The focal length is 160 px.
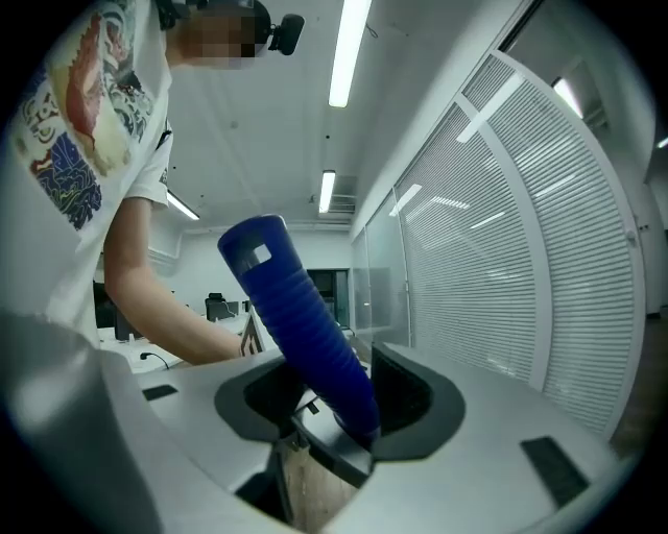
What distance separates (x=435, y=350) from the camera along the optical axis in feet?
3.790

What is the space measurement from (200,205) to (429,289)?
201.50 inches

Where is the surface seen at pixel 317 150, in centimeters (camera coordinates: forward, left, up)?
(246.9, 37.0, 216.2)

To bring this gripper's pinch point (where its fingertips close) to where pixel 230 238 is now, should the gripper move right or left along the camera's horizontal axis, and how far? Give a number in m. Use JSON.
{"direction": "left", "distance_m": 0.052}

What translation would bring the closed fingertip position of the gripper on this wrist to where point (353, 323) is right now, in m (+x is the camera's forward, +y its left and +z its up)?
(4.003, -0.417, -1.430)

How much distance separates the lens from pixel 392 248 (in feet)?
6.483

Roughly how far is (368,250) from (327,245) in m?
1.740

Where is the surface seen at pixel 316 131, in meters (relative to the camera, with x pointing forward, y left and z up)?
(2.092, 0.350, 2.250)

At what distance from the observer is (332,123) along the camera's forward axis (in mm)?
2040

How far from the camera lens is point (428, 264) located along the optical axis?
130.7cm

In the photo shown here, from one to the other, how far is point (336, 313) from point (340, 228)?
2.386 meters

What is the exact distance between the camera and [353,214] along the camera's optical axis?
3829 mm

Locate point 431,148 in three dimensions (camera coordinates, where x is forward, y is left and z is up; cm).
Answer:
(108.0, -83.3, 107.6)

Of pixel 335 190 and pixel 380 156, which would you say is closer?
pixel 380 156

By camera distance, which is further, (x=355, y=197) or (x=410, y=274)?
(x=355, y=197)

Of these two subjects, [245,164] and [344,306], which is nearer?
[245,164]

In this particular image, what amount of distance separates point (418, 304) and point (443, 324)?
1.236 ft

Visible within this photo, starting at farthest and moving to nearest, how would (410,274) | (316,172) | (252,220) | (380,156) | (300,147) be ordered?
1. (316,172)
2. (300,147)
3. (380,156)
4. (410,274)
5. (252,220)

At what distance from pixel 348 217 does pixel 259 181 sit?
232.1cm

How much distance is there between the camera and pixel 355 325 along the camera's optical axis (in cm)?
392.5

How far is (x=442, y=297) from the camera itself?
1.137 metres

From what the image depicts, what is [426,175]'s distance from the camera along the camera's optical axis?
4.019 ft

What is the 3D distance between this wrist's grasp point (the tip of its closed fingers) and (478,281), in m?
1.130

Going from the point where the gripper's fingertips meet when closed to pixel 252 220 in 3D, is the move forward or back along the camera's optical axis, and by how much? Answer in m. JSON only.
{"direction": "back", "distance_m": 0.031}

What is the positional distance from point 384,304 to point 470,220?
1645 mm

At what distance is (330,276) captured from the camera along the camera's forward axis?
14.646 feet

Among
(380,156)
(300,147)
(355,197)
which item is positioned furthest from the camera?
(355,197)
